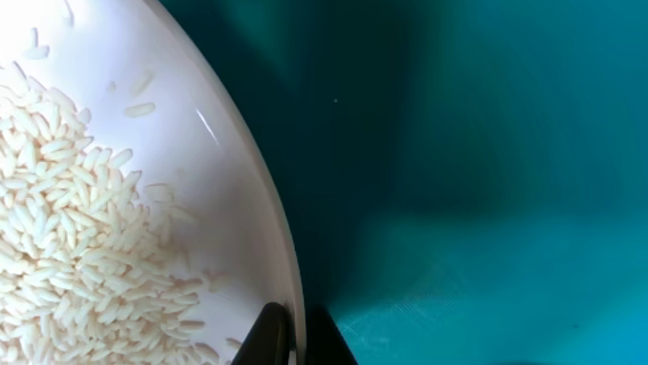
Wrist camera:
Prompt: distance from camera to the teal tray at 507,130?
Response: 81 millimeters

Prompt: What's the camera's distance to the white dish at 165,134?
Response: 84 millimeters

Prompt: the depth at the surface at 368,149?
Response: 85 millimeters

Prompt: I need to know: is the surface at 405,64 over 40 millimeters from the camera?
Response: Yep

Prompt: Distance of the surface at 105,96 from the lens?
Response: 81 millimeters

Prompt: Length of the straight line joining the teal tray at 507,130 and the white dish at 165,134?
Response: 65 millimeters

